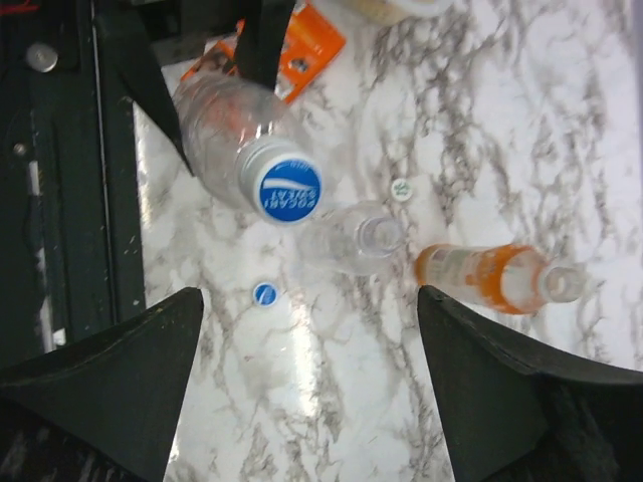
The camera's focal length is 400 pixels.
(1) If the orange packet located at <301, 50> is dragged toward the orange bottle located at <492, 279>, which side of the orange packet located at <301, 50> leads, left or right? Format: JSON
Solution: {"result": "right"}
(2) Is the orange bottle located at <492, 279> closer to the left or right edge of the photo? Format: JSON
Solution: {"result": "right"}
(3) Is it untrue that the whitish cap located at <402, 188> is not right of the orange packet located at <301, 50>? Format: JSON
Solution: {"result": "yes"}
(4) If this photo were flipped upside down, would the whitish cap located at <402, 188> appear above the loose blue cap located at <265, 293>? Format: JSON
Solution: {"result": "no"}
